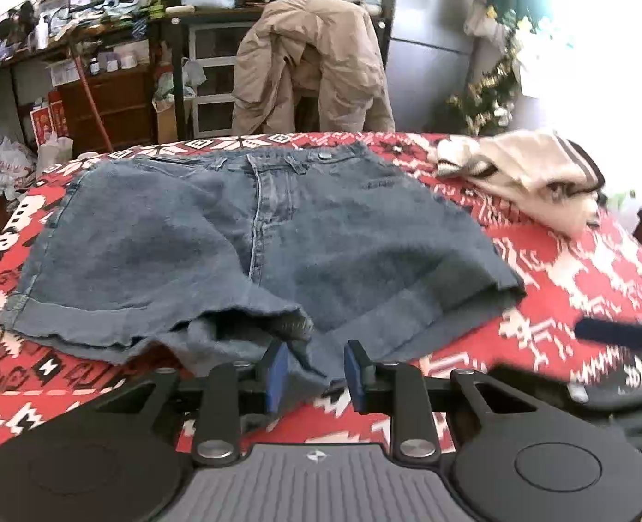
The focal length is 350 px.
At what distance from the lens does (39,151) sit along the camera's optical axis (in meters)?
1.248

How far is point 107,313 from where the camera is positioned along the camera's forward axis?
8.26 inches

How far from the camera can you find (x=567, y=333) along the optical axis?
263 mm

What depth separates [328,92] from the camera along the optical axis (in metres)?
1.036

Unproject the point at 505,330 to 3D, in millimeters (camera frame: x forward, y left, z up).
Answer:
(264, -160, -59)

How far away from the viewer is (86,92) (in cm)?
115.0

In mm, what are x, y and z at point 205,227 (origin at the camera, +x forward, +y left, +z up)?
(274, 96, 28)

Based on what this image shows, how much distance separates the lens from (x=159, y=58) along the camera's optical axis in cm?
137.0

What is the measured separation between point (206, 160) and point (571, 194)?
482 mm

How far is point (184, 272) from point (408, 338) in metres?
0.171

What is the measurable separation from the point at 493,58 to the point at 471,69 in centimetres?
16.7

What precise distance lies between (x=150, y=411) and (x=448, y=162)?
508 millimetres

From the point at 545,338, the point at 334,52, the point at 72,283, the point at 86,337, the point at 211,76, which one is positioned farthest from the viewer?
the point at 211,76

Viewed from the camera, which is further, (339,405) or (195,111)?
(195,111)

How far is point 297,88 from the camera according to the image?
3.613ft

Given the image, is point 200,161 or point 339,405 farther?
point 200,161

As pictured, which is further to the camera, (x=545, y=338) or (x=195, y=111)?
(x=195, y=111)

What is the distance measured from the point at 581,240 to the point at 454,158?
23.3 cm

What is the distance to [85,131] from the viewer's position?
133.3cm

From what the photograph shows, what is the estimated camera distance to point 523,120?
1333 millimetres

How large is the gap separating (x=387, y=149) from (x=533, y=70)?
1224 mm

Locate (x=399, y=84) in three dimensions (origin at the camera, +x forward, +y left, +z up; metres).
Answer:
(1.517, -0.388, 0.877)

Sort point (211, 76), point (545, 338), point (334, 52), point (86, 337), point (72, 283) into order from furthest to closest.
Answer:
point (211, 76), point (334, 52), point (545, 338), point (72, 283), point (86, 337)
